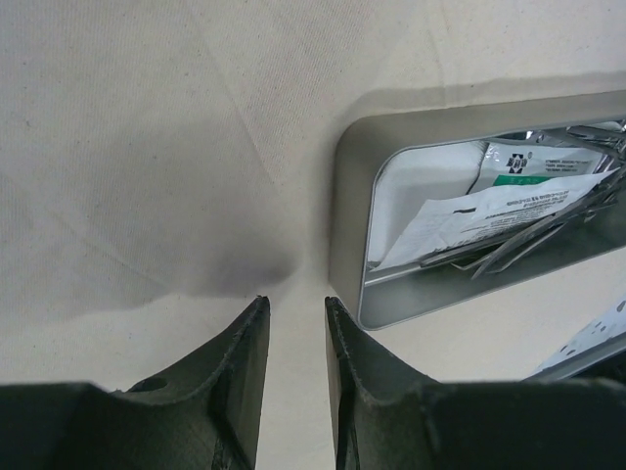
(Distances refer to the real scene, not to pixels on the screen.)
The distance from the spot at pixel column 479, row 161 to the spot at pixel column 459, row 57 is 46 mm.
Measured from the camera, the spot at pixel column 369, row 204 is 128 mm away.
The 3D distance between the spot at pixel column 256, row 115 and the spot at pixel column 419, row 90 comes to 63 mm.
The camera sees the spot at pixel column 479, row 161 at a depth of 166 mm.
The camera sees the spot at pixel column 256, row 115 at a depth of 123 mm.
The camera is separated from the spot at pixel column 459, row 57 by 141 mm.
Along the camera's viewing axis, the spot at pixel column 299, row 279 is 172 mm out.
